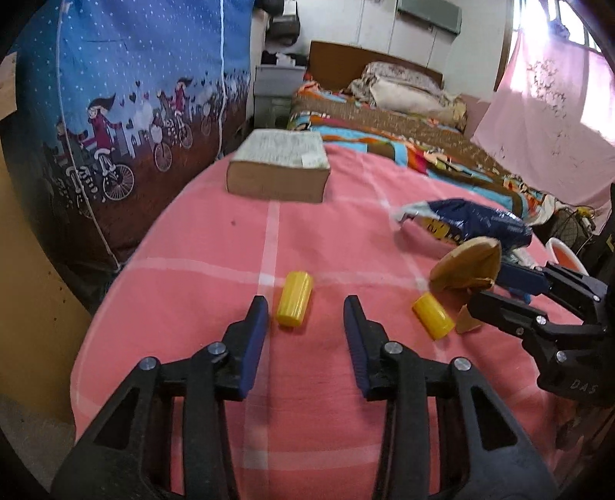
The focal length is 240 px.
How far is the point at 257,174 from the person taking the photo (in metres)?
0.196

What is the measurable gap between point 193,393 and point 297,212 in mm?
160

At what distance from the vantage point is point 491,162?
1.022 metres

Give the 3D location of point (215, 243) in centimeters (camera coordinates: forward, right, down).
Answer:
(15.6, -6.1, -0.1)

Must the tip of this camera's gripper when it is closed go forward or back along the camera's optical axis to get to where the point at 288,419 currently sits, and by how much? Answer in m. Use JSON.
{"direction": "back", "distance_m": 0.049}

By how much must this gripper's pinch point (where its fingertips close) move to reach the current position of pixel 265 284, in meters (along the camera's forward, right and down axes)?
(0.007, -0.022, -0.012)

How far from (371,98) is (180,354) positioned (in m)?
2.008

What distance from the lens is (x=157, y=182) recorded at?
580 millimetres

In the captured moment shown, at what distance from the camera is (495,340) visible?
0.120m

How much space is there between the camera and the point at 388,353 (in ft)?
0.236

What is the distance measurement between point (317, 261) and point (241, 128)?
1.570 metres

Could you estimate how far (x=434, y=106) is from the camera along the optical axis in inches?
60.65

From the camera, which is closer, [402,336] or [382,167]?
[402,336]

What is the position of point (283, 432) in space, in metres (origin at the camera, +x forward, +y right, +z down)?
(0.076, -0.009, 0.079)

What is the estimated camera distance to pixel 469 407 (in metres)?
0.042

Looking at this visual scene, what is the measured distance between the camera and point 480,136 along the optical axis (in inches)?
51.42

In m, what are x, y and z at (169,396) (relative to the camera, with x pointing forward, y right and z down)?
(0.059, -0.046, 0.052)

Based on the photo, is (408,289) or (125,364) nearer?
(125,364)

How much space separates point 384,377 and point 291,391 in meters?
0.048

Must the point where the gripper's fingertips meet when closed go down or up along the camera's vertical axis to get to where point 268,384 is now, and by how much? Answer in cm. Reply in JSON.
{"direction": "down", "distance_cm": 2.9}

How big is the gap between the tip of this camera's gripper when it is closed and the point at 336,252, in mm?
50

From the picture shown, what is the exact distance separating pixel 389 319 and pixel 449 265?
0.054 metres

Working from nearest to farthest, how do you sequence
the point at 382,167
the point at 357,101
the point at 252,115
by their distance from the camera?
the point at 382,167, the point at 357,101, the point at 252,115

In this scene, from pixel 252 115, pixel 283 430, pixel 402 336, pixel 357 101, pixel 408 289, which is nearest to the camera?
pixel 283 430

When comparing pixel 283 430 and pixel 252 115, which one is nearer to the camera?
pixel 283 430

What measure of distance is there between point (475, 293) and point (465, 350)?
4.3 centimetres

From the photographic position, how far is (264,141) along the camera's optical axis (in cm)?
23.7
